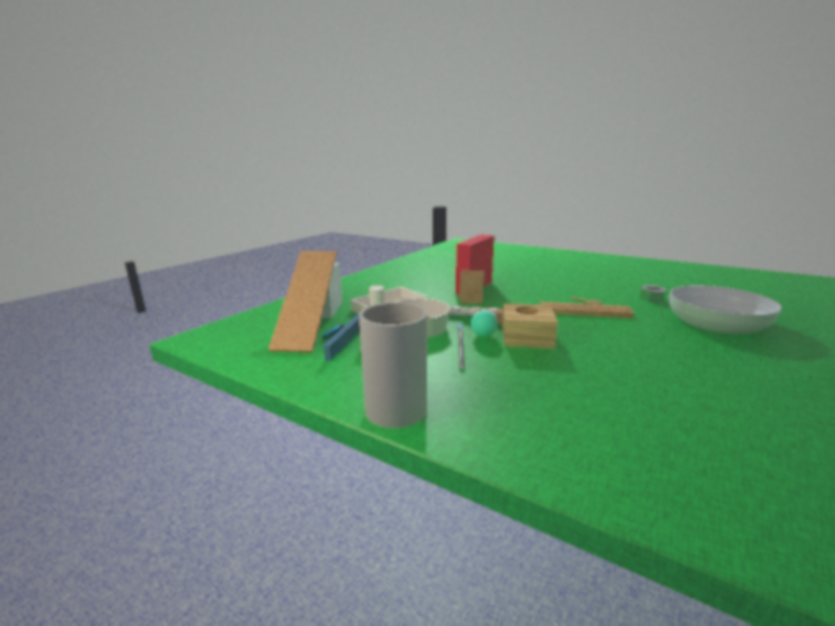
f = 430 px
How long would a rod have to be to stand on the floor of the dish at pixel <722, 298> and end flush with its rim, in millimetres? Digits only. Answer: 33
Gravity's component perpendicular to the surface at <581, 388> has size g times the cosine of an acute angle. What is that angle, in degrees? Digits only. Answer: 0
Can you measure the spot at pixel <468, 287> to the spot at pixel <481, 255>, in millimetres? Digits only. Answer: 100
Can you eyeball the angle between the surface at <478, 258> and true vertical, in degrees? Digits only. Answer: 0
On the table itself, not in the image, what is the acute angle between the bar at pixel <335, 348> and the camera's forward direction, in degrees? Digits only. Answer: 15
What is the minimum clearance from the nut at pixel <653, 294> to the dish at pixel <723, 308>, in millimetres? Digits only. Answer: 31
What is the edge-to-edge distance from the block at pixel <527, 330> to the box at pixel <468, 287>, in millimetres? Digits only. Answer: 116
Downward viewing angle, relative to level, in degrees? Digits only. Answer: 20
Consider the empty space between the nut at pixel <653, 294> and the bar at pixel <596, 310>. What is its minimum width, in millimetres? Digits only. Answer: 80
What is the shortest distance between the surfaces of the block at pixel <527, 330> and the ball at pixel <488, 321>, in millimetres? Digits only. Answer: 9
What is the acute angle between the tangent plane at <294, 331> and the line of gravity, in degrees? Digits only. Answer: 61
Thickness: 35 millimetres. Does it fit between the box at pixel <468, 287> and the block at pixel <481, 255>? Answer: no
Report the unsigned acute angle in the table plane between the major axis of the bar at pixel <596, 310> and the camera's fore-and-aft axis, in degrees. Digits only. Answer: 78
